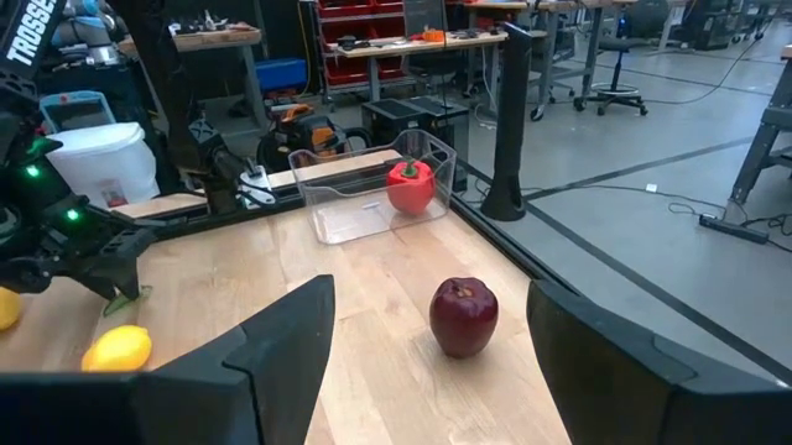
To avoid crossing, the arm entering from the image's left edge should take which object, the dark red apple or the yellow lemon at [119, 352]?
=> the yellow lemon
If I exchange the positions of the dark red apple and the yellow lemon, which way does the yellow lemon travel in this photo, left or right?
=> right
